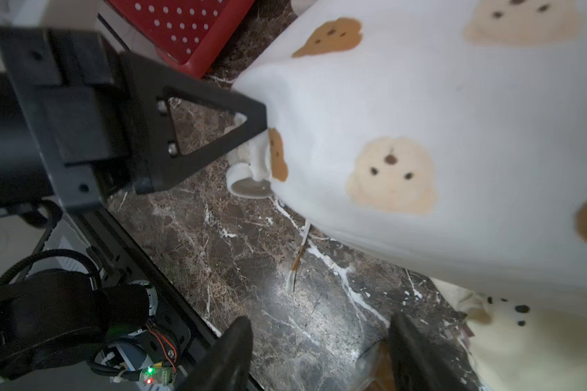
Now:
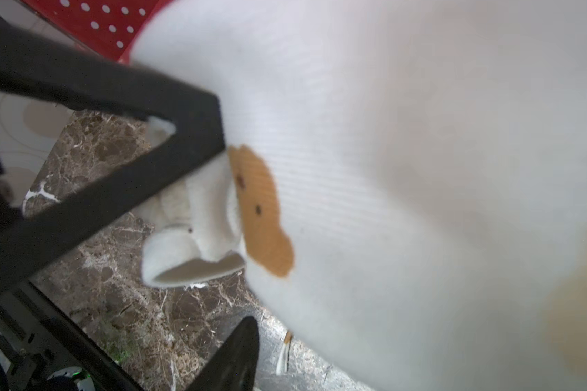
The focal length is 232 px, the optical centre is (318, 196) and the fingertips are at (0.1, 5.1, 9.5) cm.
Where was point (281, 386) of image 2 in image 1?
[282, 311]
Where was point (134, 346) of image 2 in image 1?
[183, 272]
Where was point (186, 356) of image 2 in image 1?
[218, 284]
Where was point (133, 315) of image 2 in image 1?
[184, 251]
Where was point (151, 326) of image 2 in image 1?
[196, 260]
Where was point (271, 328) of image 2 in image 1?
[279, 271]
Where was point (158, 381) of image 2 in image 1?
[198, 298]
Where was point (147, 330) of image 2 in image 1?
[193, 263]
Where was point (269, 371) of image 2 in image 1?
[275, 300]
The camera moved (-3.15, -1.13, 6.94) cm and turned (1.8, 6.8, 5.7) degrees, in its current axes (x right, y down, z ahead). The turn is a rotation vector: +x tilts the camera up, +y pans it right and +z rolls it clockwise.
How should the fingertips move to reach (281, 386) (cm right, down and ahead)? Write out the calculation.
Match in image 1: (282, 311)
Lens distortion: small
Without the rotation = (282, 311) rotated by (-1.8, -6.8, -5.7) degrees = (265, 328)
Disparity in y = 328 - 386 = -58 px
Pixels from centre = 328 - 196 = 132 px
Depth = (focal length · move down - pixels from centre · move ahead) / disparity = (232 · (-1.13) - 132 · 6.94) / (-58) = (-262.16 - 916.08) / (-58) = -1178.24 / (-58) = 20.3 cm
Right of the camera ≈ -3.2 cm
Down from the camera ≈ 15.5 cm
From the fingertips = (right, down, depth) - fingertips = (-3.2, 15.5, 20.3) - (0.1, 5.1, 9.5) = (-3.3, 10.4, 10.8) cm
If I closed now, would that point be between the fingertips? no
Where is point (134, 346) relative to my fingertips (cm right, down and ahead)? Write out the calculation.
Match in image 1: (183, 272)
Lens distortion: small, but non-square pixels can throw off triangulation
Depth ≈ 24.8 cm
Right of the camera ≈ -19.8 cm
Down from the camera ≈ 15.0 cm
From the fingertips = (right, down, depth) - fingertips = (-19.8, 15.0, 24.8) - (0.1, 5.1, 9.5) = (-19.9, 9.9, 15.3) cm
If I closed now, would that point be between the fingertips? no
